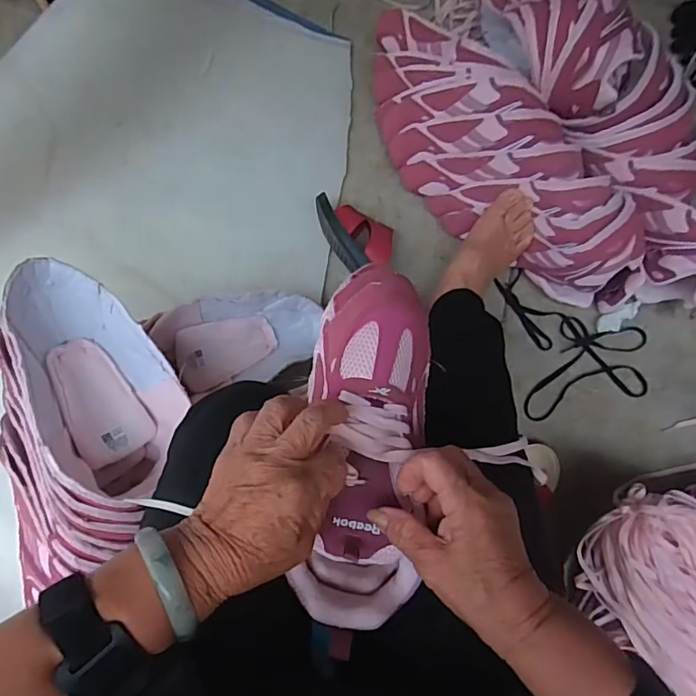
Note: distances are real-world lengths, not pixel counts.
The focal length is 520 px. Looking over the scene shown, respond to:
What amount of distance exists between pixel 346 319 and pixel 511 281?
0.479m

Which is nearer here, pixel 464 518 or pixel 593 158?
pixel 464 518

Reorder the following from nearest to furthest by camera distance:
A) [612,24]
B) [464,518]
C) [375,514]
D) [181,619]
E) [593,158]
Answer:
[181,619]
[464,518]
[375,514]
[612,24]
[593,158]

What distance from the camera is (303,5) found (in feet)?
2.938

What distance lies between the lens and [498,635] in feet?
0.905

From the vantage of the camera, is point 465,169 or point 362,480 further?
point 465,169

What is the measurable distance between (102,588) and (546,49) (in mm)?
769

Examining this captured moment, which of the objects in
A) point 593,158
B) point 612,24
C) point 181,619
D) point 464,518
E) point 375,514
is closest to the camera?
point 181,619

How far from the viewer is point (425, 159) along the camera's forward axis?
2.542 ft

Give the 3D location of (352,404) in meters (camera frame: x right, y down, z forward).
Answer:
(0.003, 0.044, 0.376)

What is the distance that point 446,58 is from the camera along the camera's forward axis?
0.757m

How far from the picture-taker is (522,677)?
0.884 feet

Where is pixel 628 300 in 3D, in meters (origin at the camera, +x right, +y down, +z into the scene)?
(0.409, -0.064, 0.780)

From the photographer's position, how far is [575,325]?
2.625 feet

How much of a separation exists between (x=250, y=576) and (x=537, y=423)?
0.605m

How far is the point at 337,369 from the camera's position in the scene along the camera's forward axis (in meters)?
0.395

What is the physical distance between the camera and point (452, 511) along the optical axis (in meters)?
0.296

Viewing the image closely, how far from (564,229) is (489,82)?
21.6 cm

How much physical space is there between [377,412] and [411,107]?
1.845 feet

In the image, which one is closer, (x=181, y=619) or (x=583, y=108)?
(x=181, y=619)

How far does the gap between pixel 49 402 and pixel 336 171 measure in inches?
21.76

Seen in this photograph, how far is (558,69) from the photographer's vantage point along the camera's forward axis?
2.301 ft

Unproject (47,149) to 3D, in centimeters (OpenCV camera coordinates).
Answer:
(-41.5, -26.9, 72.8)
